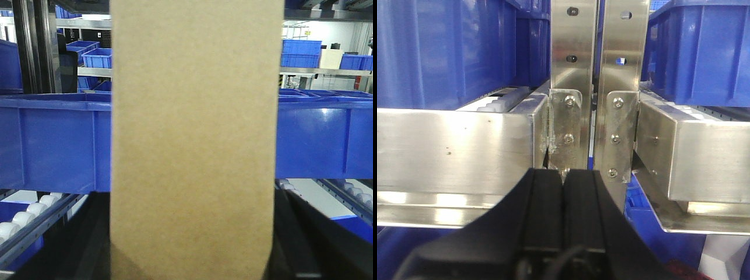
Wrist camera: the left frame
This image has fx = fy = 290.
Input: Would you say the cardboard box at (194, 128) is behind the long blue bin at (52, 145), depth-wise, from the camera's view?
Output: no
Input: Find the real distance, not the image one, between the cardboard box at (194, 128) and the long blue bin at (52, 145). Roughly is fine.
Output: A string stretched from the cardboard box at (194, 128) to the long blue bin at (52, 145) would measure 506 mm.
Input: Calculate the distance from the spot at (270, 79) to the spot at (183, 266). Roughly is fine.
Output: From the spot at (270, 79) to the spot at (183, 266) it is 60 mm.
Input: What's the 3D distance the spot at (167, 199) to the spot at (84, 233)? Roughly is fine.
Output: The distance separating the spot at (167, 199) and the spot at (84, 233) is roughly 24 mm.
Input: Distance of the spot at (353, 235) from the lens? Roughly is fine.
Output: The distance from the camera to the spot at (353, 235) comes out to 75 mm.
